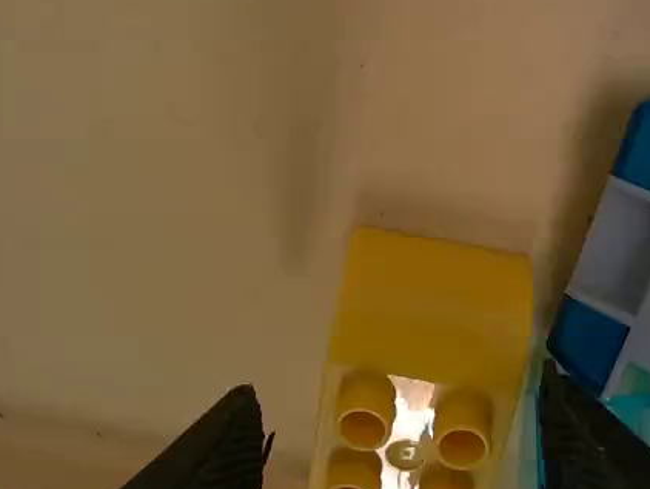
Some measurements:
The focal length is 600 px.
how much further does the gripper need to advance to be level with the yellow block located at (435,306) 1.0 centimetres
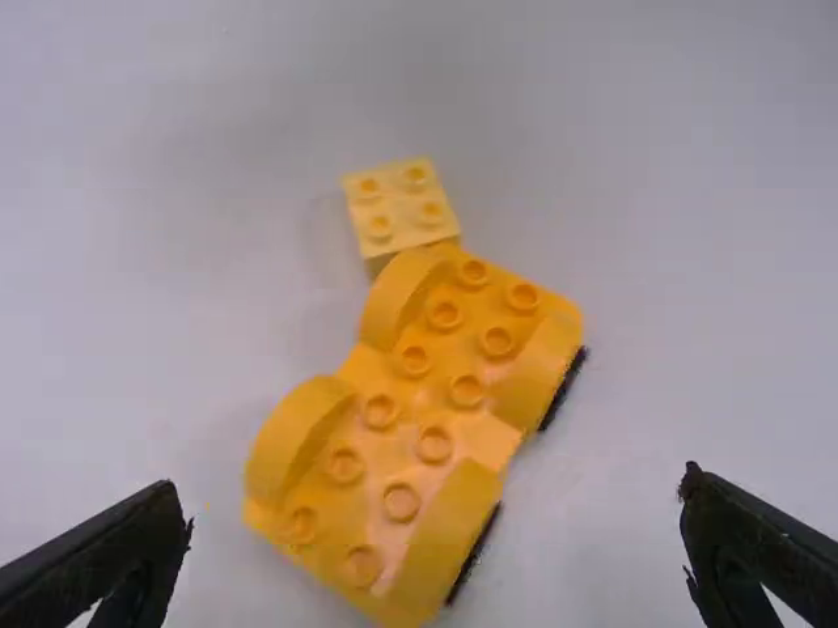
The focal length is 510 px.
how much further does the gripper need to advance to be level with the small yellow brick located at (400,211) 9.4 centimetres
